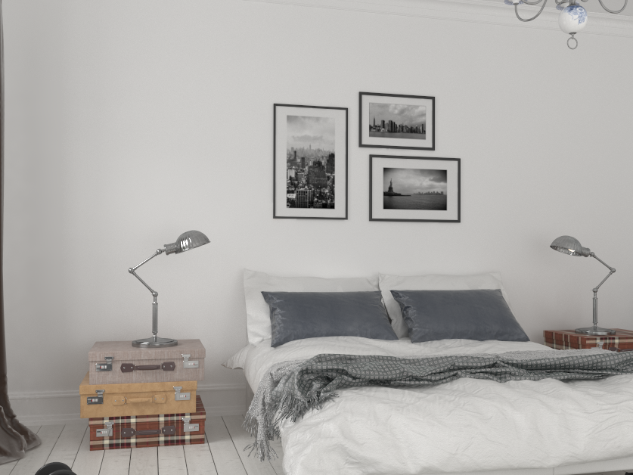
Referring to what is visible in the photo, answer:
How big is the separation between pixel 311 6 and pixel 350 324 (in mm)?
2314

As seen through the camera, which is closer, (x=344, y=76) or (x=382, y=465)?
(x=382, y=465)

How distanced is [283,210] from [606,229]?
265 cm

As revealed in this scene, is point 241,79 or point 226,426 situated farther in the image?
point 241,79

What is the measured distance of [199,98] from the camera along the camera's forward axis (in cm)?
464

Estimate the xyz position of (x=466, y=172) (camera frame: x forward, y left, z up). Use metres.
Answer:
(5.10, -1.14, 0.50)

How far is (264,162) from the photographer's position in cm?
473

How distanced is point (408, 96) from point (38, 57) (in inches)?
101

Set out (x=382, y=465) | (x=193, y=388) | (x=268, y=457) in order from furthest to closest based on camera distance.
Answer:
(x=193, y=388) > (x=268, y=457) > (x=382, y=465)

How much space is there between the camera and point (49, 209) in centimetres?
439

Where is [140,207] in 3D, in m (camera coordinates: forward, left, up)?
(4.52, 1.19, 0.20)

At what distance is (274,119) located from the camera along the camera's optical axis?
475 centimetres

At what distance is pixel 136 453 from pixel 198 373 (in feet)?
1.79

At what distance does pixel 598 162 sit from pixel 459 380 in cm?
315

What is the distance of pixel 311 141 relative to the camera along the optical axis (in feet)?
15.8

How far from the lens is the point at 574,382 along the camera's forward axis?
3.11 meters

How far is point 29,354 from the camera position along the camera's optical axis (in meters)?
4.33

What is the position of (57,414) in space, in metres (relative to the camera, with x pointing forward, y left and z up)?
(4.34, 1.69, -1.15)

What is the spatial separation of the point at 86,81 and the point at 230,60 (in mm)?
970

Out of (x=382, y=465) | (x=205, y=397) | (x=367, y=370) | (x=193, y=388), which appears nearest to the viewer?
(x=382, y=465)

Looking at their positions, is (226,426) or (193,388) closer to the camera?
(193,388)

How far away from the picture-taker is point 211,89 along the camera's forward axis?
4663mm

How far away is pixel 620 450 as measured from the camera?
2.62 meters
